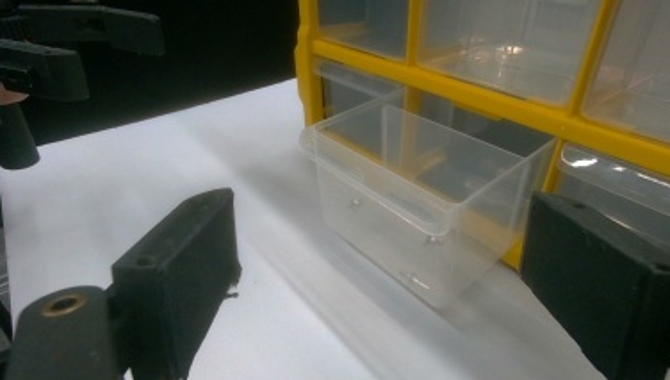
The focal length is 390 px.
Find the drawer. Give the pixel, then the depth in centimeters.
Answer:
[421,191], 18.8 centimeters

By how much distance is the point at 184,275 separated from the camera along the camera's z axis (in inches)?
2.34

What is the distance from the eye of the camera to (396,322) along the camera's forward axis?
0.816 feet

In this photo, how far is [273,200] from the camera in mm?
364

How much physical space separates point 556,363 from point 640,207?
9.9 cm

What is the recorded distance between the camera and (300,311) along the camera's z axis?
0.26 m

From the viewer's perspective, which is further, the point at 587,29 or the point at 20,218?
the point at 20,218

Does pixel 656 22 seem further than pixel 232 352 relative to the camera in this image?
No

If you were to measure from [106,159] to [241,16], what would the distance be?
0.892ft

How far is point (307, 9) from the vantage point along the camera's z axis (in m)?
0.36

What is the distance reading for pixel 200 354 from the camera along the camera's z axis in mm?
236

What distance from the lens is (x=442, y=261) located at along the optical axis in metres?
0.20

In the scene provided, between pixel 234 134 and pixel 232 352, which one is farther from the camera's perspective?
pixel 234 134

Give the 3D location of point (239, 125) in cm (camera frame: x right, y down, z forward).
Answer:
(-12.2, -8.2, 49.8)

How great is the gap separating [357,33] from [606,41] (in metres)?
0.19

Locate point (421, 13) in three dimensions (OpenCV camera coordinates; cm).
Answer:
(6.1, -12.5, 26.9)

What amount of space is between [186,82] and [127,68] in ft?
0.25

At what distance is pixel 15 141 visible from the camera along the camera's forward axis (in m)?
0.27
